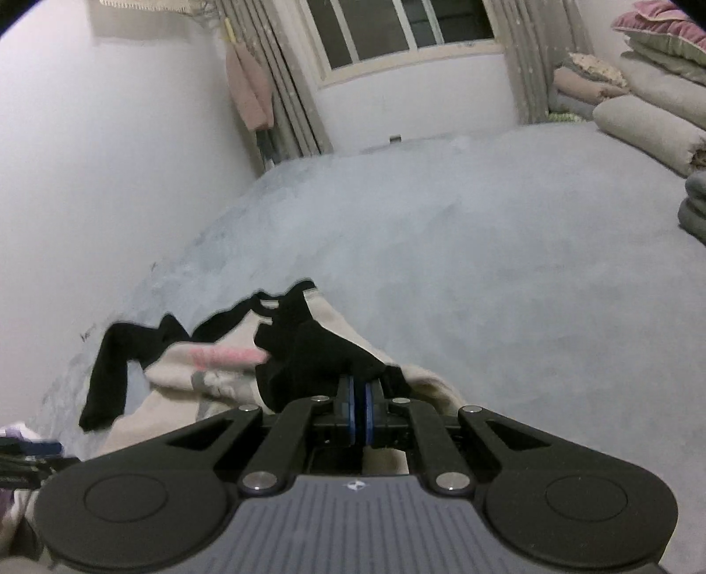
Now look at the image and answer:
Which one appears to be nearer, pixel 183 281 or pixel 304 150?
pixel 183 281

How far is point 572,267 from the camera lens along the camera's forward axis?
321mm

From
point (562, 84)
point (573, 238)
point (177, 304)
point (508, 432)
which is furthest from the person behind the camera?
point (562, 84)

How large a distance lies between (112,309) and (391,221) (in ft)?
4.176

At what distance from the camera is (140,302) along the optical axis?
61.1 cm

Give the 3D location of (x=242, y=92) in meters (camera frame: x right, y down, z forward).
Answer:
(-0.775, -1.480, 1.811)

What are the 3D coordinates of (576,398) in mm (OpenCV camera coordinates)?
(167, 67, 202)

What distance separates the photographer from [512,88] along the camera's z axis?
69.05 inches

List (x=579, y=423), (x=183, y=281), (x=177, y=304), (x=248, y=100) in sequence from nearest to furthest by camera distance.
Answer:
(x=579, y=423) < (x=177, y=304) < (x=183, y=281) < (x=248, y=100)

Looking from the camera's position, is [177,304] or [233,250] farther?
[233,250]

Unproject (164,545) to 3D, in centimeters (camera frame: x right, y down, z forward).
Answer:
(-3.0, 3.7, 3.5)

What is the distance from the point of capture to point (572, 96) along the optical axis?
52.53 inches

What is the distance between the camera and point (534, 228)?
1.350 feet

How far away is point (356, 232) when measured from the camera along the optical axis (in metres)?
0.560

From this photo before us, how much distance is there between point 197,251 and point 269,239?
24.3cm

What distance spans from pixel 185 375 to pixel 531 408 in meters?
0.344

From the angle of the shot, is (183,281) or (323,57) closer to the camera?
(183,281)

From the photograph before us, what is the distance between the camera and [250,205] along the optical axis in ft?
3.291

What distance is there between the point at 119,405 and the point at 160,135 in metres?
1.770

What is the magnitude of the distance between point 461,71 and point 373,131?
0.826 meters

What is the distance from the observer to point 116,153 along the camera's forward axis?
1.173 metres

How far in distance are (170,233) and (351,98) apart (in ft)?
5.249

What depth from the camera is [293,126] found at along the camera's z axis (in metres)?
2.136
